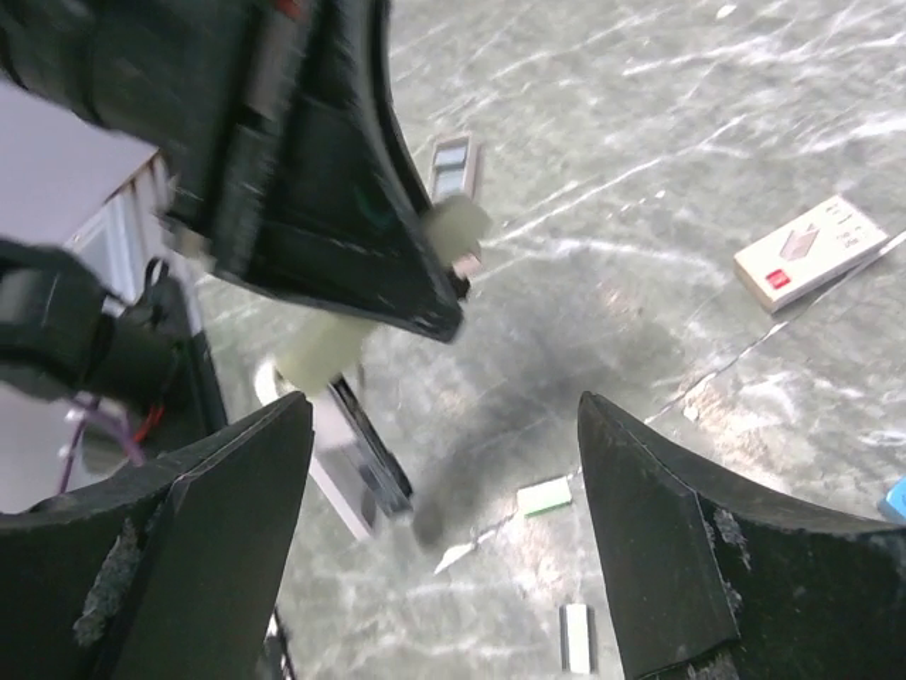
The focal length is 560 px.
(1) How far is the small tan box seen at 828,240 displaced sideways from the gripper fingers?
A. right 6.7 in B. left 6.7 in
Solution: A
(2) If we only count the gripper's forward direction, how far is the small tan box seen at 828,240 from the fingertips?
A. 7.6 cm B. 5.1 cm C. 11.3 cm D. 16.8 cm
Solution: C
